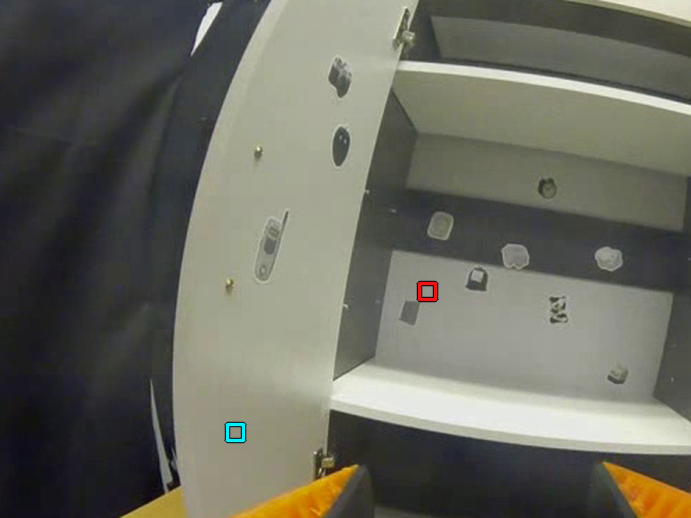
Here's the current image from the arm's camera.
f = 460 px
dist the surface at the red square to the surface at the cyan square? 48.4 centimeters
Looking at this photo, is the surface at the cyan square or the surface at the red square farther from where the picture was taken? the surface at the red square
